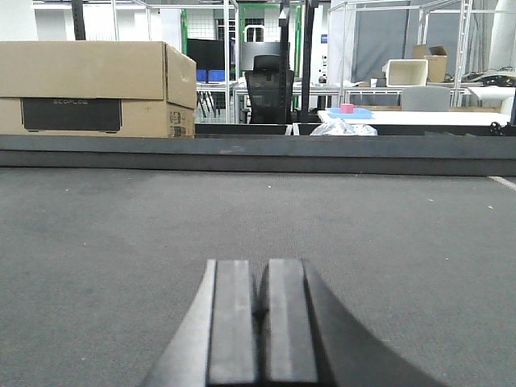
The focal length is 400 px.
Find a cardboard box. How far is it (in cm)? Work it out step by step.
Position in the image: (117, 89)
Endpoints: (98, 41), (98, 135)
Size in pixels = 135 - 41 = 94 px
True size: about 21.4 cm
Distance from the camera = focal length * true size / size in pixels = 400 * 21.4 / 94 = 91.1 cm
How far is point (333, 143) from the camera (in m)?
0.895
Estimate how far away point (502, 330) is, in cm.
37.0
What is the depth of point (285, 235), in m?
0.575
